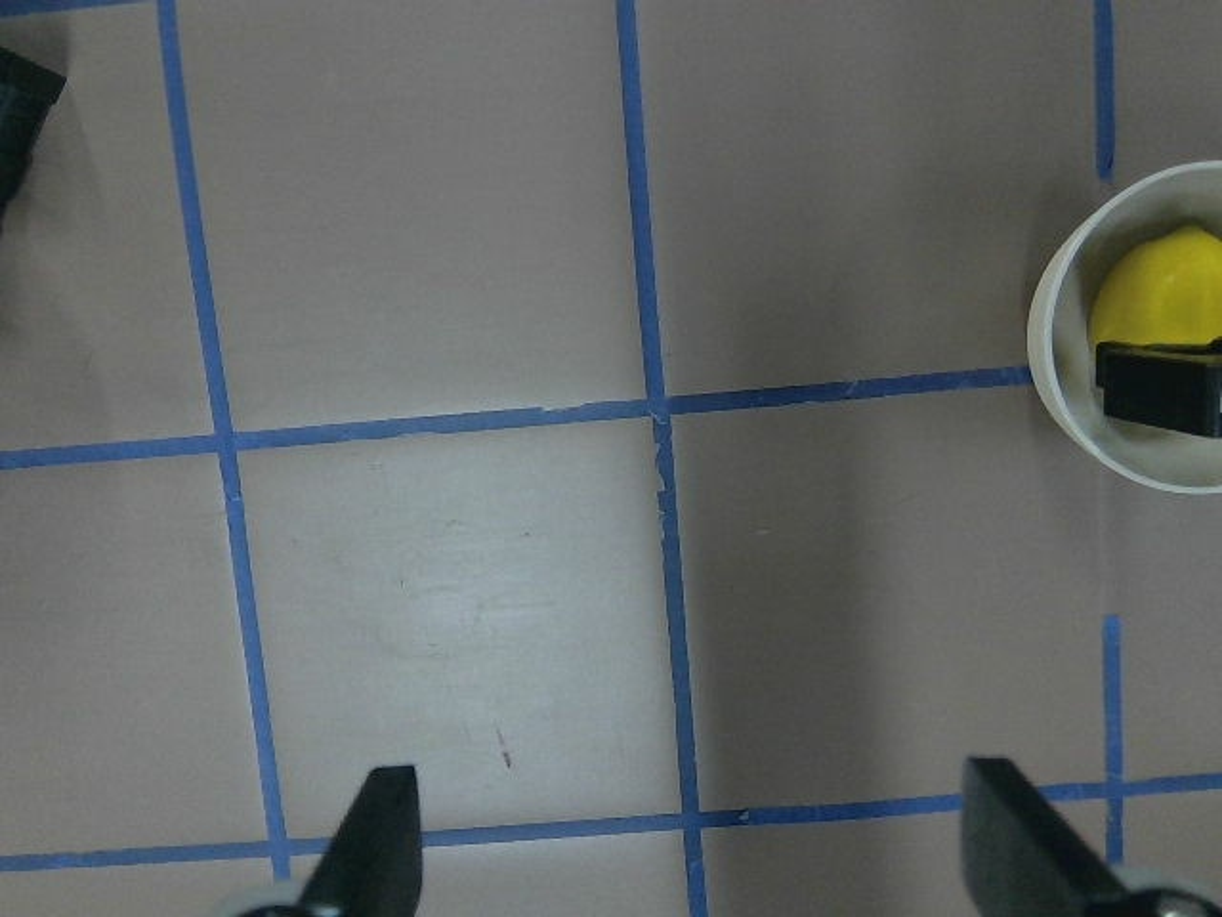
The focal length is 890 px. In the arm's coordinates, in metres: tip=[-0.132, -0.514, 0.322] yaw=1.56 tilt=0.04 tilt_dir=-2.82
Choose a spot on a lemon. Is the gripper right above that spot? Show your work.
Lemon: at (1159, 297)
Going straight down, the gripper lands at: (651, 521)
Gap right in the picture ≈ 0.240 m
Gap up in the picture ≈ 0.111 m
Picture right, in the arm's axes = (cos(yaw), sin(yaw)) = (cos(1.56), sin(1.56)) = (0.011, 1.000)
Picture up, in the arm's axes = (-sin(yaw), cos(yaw)) = (-1.000, 0.011)
Move = gap right · picture right + gap up · picture up = 0.240 · (0.011, 1.000) + 0.111 · (-1.000, 0.011) = (-0.108, 0.241) m
Target = tip + move = (-0.132, -0.514) + (-0.108, 0.241) = (-0.240, -0.273) m
Length of the move = √((-0.108)² + 0.241²) = 0.264 m
Lined up (within 0.02 m)? 0.264 ≥ 0.02, so no
